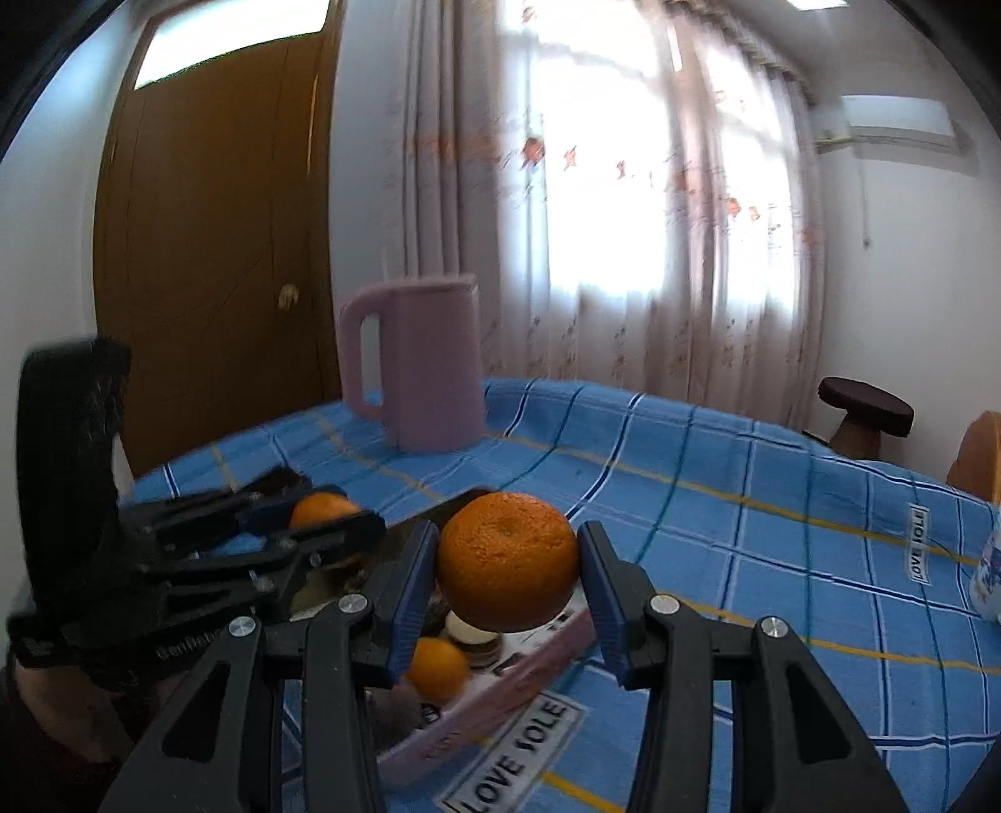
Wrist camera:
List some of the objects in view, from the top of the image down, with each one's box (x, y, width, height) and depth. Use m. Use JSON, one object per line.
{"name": "floral curtain", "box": [383, 0, 440, 427], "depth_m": 1.087}
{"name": "pink electric kettle", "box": [338, 275, 147, 177], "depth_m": 0.457}
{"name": "pink box", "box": [378, 585, 217, 204], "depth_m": 0.162}

